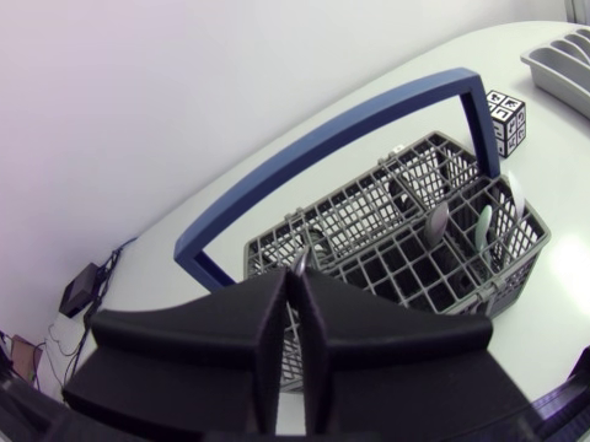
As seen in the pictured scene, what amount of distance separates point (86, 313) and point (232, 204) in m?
0.83

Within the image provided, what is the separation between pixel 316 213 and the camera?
249 millimetres

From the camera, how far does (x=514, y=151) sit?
0.937 ft

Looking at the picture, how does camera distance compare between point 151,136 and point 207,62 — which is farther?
point 151,136

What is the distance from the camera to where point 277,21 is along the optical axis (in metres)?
0.47

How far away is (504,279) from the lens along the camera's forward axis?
4.98 inches

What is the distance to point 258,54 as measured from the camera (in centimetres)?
51.3

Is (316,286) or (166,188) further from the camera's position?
(166,188)

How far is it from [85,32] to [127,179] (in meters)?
0.39

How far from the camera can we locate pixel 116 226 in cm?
70.5

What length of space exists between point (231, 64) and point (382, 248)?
518 millimetres

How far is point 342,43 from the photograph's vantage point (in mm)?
530

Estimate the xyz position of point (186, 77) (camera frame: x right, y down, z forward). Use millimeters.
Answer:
(-234, -303, 507)

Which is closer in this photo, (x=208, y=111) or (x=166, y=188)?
(x=208, y=111)

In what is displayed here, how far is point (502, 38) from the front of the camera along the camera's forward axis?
42.6cm

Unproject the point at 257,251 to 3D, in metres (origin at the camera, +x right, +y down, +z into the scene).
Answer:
(-0.035, 0.028, 0.259)

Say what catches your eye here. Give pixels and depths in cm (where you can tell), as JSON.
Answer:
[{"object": "silver utensil", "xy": [300, 259]}, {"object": "blue handle", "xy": [328, 141], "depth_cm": 12.6}, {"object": "grey basket", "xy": [402, 233], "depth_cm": 18.4}, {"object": "marker cube", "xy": [507, 118], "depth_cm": 25.2}]

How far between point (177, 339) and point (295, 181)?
46.8 cm
